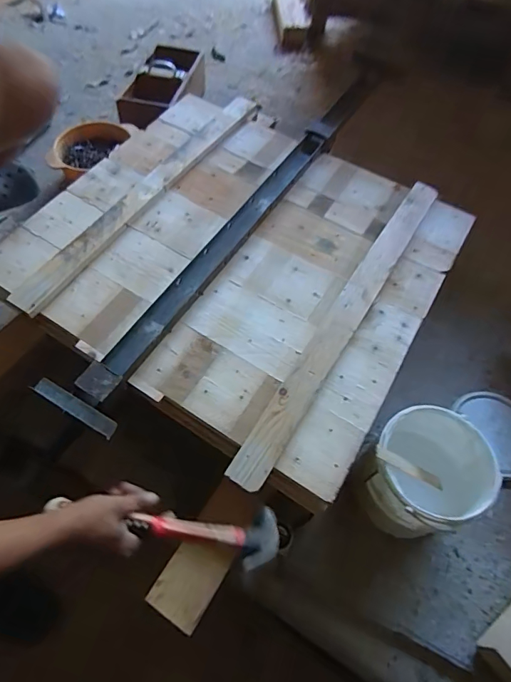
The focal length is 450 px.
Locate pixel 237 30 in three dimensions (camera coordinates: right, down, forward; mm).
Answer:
(-81, -1366, 1889)

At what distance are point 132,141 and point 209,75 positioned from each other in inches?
28.28

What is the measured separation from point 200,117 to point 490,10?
1046mm

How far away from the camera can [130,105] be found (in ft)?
4.10

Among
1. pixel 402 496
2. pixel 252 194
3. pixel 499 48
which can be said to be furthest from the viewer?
pixel 499 48

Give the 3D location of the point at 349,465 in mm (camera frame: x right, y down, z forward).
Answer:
(148, 195, 738)

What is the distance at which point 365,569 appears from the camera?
0.84 metres

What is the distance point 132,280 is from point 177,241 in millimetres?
132

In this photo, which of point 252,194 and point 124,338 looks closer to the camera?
point 124,338

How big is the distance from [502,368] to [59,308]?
0.97 metres

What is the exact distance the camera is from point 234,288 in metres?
0.89

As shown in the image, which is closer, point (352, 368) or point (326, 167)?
point (352, 368)

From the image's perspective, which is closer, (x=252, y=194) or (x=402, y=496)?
(x=402, y=496)

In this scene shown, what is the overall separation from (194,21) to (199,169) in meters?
1.27

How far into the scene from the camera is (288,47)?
5.701 feet

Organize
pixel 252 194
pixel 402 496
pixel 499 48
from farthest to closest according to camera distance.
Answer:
1. pixel 499 48
2. pixel 252 194
3. pixel 402 496

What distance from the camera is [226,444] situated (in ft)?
2.55

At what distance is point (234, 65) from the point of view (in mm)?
1697

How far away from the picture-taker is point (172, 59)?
4.574 ft

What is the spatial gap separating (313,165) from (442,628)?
97.1 cm

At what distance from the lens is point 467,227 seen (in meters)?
1.03

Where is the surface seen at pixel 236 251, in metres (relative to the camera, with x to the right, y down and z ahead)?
(-0.043, -0.189, 0.928)

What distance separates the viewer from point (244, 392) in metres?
0.78
